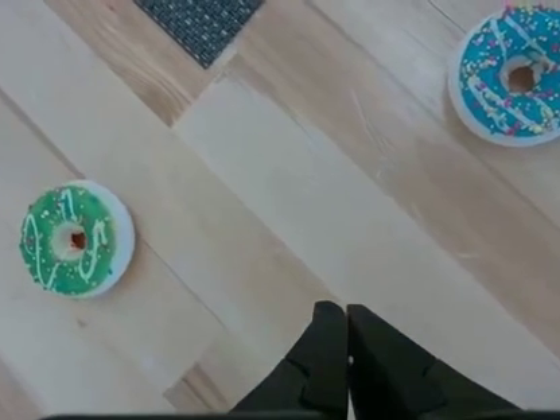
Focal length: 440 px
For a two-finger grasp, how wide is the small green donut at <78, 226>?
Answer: about 4.8 cm
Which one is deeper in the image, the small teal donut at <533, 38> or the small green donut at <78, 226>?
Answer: the small green donut
